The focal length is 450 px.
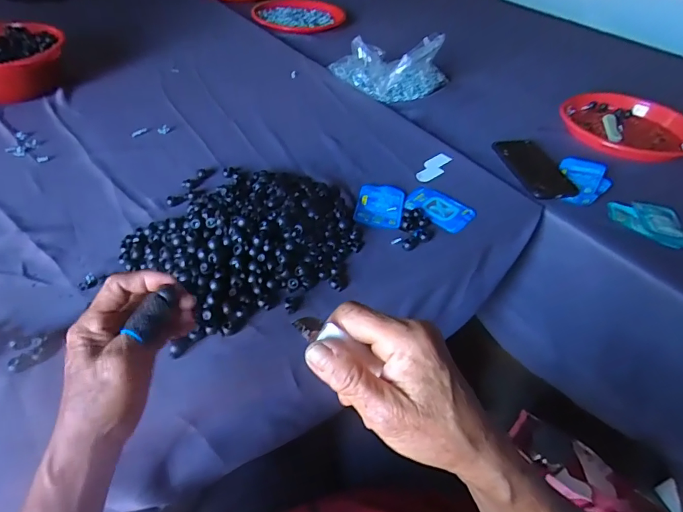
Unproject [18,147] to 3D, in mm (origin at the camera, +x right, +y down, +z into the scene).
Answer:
(-525, -177, 700)

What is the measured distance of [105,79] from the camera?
893 mm

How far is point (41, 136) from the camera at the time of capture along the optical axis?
0.731 meters

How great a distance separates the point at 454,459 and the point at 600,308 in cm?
54.0

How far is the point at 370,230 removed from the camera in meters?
0.604

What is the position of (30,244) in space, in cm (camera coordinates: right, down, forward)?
(-39.1, -1.4, 54.3)

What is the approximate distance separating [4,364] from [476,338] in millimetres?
825

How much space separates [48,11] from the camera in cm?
118.1

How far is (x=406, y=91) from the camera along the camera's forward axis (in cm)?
92.3

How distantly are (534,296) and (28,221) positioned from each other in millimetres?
769

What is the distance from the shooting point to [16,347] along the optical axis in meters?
0.435

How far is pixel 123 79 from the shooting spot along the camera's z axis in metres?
0.898

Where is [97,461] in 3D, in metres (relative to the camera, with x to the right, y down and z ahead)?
(-0.161, 0.135, 0.285)

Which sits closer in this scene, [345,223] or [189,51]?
[345,223]

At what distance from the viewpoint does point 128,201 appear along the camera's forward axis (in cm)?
62.1

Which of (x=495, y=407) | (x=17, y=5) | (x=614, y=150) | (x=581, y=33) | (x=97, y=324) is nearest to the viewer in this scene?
(x=97, y=324)

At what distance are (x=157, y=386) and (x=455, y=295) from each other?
1.350ft

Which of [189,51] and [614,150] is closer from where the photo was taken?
[614,150]

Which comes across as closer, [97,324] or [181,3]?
[97,324]

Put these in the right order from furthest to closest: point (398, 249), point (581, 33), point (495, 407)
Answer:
1. point (581, 33)
2. point (495, 407)
3. point (398, 249)

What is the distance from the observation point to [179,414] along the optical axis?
1.478 ft

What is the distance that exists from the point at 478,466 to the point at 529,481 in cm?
3.8

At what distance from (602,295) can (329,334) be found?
1.828ft
